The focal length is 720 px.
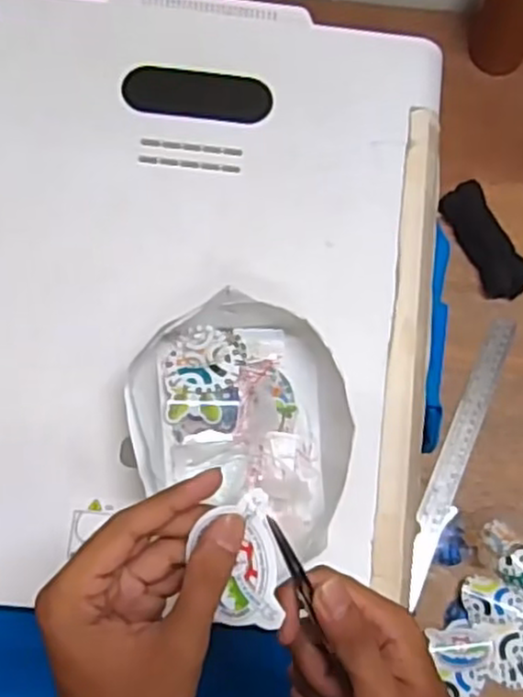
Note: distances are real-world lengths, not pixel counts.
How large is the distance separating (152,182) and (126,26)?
0.146 meters

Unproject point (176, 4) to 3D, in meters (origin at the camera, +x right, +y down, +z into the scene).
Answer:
(-0.070, -0.289, 0.671)

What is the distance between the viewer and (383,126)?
24.69 inches

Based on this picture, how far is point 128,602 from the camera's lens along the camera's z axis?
342mm

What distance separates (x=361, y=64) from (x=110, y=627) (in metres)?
0.513

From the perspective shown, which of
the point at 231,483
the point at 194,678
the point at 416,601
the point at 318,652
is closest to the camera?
the point at 194,678

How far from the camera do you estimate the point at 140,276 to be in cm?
58.6

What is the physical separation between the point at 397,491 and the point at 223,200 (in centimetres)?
27.1

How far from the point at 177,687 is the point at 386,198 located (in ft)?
1.403

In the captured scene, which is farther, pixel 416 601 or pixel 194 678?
pixel 416 601

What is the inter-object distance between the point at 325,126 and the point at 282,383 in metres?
0.223

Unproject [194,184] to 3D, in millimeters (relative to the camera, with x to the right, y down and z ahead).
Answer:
(-52, -129, 613)

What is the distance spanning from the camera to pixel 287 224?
60.4 centimetres

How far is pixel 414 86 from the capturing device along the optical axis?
64.1 cm

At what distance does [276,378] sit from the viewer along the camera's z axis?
1.833 feet

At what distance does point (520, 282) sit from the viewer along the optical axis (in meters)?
0.750

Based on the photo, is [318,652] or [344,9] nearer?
[318,652]

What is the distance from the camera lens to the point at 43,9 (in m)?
0.664

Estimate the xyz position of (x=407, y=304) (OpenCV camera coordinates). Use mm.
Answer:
(118, -34, 584)

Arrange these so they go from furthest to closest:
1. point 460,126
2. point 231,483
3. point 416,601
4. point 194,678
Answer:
point 460,126 > point 416,601 > point 231,483 > point 194,678

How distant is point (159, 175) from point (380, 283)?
19.8cm

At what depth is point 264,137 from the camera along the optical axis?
2.047 ft

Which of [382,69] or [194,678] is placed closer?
[194,678]
